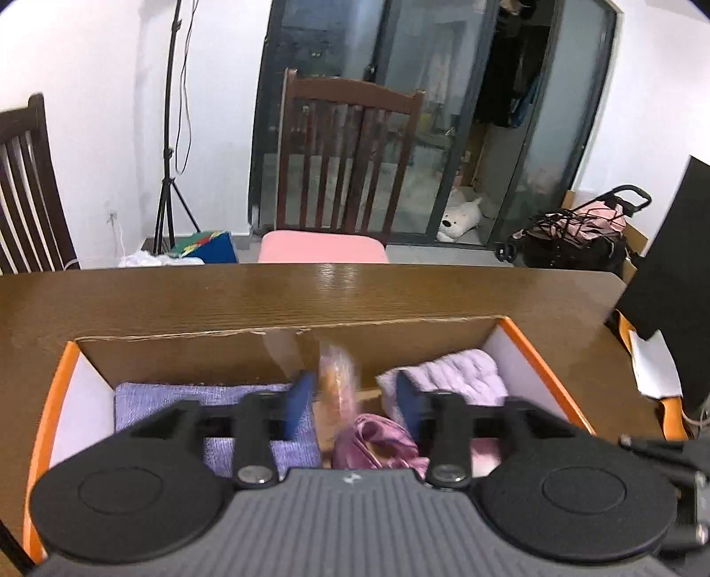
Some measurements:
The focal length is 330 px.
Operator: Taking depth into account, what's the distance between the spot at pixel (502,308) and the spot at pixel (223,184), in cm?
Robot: 150.1 cm
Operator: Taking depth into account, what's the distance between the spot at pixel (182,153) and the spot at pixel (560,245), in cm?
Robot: 207.9 cm
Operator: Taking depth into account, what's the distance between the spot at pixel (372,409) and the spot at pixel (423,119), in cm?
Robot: 185.1 cm
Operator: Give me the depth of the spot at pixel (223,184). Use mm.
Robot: 1496 mm
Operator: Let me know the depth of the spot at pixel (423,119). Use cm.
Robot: 167.6 cm
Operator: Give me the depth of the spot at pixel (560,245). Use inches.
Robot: 65.6 in
